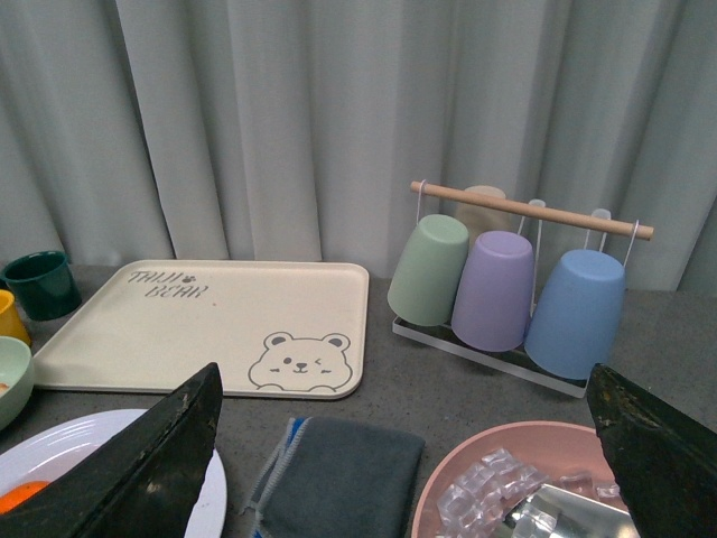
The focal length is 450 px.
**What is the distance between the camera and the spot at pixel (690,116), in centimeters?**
55.4 centimeters.

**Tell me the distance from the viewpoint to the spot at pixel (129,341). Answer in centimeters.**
55.9 centimeters.

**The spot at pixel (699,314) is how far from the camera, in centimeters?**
60.3 centimeters.

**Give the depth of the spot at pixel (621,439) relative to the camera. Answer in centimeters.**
8.8 centimeters.

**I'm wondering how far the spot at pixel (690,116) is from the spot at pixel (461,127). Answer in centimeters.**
28.2 centimeters.

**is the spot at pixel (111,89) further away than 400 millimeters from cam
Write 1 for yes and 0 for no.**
1

